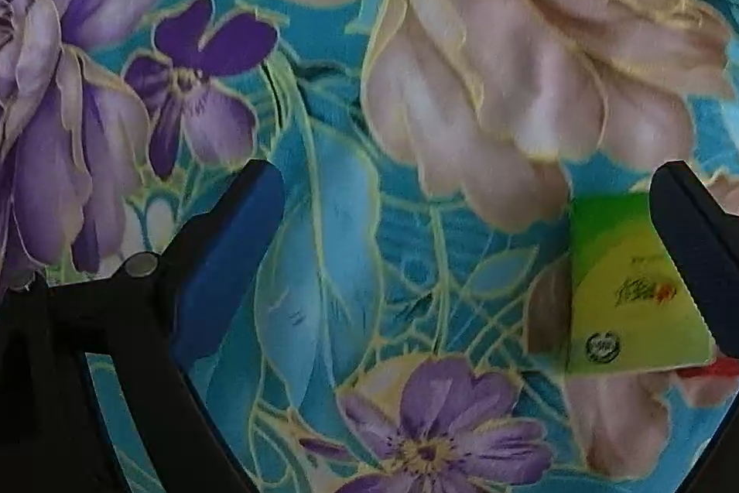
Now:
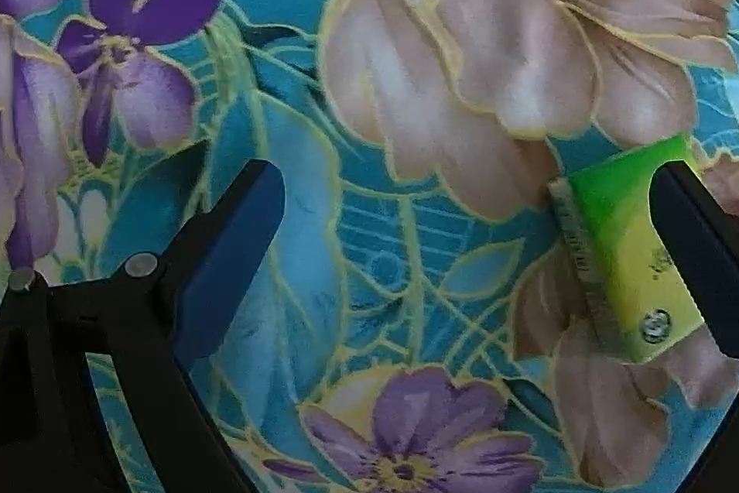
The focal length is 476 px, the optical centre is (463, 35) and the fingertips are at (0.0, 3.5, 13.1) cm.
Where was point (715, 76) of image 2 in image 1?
[713, 105]
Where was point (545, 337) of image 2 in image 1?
[556, 333]
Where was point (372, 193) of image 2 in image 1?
[407, 206]
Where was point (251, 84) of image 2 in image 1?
[302, 112]
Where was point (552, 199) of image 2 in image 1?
[563, 213]
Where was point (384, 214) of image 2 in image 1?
[417, 223]
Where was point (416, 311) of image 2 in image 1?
[443, 307]
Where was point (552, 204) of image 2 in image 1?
[562, 218]
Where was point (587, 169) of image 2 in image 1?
[594, 189]
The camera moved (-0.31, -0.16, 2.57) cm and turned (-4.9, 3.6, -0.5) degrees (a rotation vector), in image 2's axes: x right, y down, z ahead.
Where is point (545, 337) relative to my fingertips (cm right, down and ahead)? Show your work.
Same point in image 1: (556, 333)
Lens distortion: large, but it mostly cancels out here
With the camera's turn undone = (556, 333) rotated by (4.9, -3.6, 0.5) degrees = (519, 277)
Parallax in y = 277 - 337 = -60 px
Pixels from centre = 277 - 35 = 242 px
Depth = (focal length × move down - pixels from centre × move ahead) / parallax = (476 × (-0.16) - 242 × 2.57) / (-60) = (-76.16 - 621.94) / (-60) = -698.1 / (-60) = 11.6 cm
Right of the camera ≈ 2.4 cm
Down from the camera ≈ 8.7 cm
Offset = (right, down, depth) - fingertips = (2.4, 8.7, 11.6) - (0.0, 3.5, 13.1) = (2.4, 5.2, -1.5) cm
If I closed now, would that point be between the fingertips? no
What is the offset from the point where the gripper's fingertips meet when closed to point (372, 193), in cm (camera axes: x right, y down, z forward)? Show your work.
Same point in image 1: (407, 206)
Lens distortion: small
With the camera's turn undone = (407, 206) rotated by (4.9, -3.6, 0.5) degrees = (377, 162)
Parallax in y = 162 - 193 = -31 px
Pixels from centre = 162 - 35 = 127 px
Depth = (focal length × move down - pixels from centre × move ahead) / parallax = (476 × (-0.16) - 127 × 2.57) / (-31) = (-76.16 - 326.39) / (-31) = -402.55 / (-31) = 13.0 cm
Right of the camera ≈ -2.6 cm
Down from the camera ≈ 4.6 cm
Offset = (right, down, depth) - fingertips = (-2.6, 4.6, 13.0) - (0.0, 3.5, 13.1) = (-2.6, 1.1, -0.1) cm
If I closed now, would that point be between the fingertips? maybe
